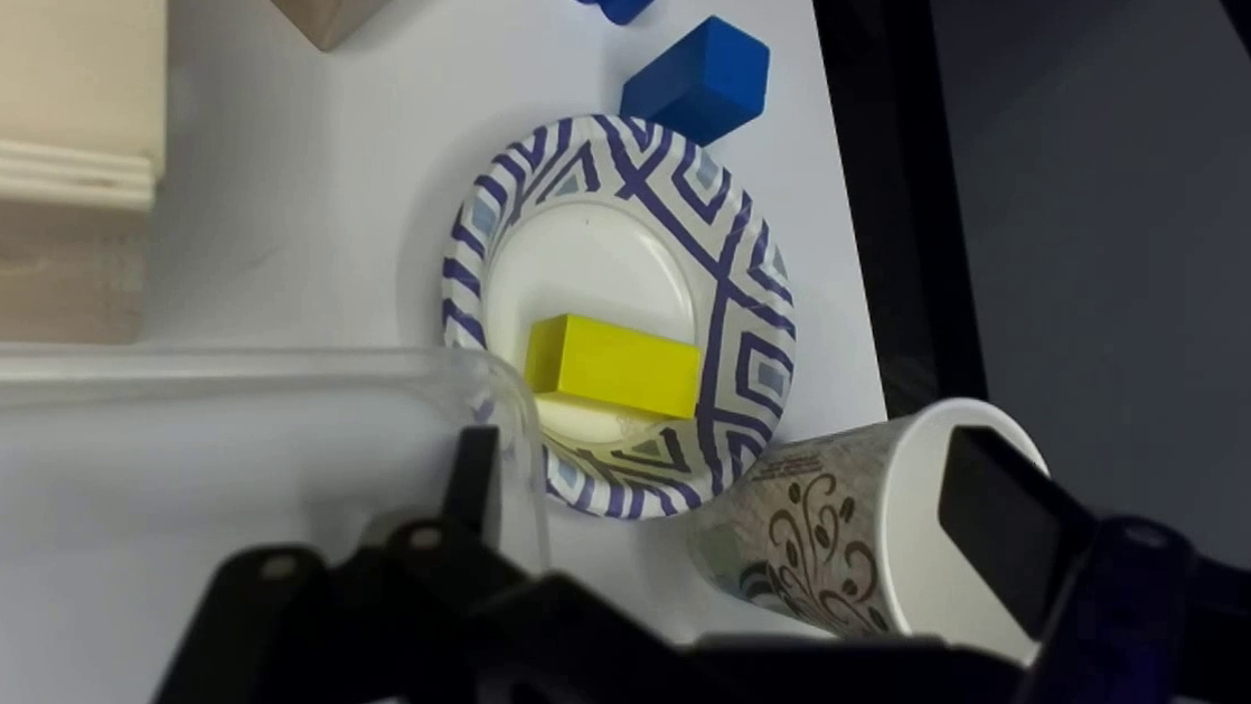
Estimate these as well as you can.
What horizontal direction, left or right, takes the yellow block @ (615, 365) to the paper cup @ (819, 542) in this picture?
Right.

Reply with right or left: which side of the patterned plate @ (615, 161) is the paper cup @ (819, 542) on in the image?
Right.

If the fingers spread to 1.7 cm, is the yellow block @ (615, 365) too wide for them?
Yes.

To reach the paper cup @ (819, 542), which vertical direction in the picture must the patterned plate @ (615, 161) travel?
Down.

